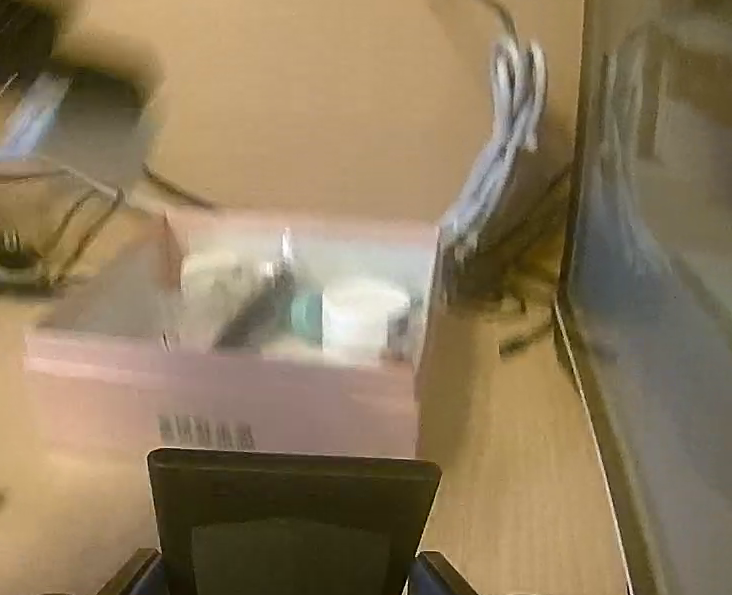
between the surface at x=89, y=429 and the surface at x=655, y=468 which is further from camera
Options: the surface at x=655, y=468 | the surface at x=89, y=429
the surface at x=89, y=429
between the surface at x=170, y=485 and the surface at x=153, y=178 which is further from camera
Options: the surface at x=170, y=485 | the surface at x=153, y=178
the surface at x=153, y=178
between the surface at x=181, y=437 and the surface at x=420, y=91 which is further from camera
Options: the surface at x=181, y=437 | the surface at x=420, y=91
the surface at x=420, y=91
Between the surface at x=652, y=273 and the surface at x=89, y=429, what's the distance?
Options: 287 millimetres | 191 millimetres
287 millimetres
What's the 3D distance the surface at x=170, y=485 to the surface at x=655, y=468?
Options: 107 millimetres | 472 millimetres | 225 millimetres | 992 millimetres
225 millimetres
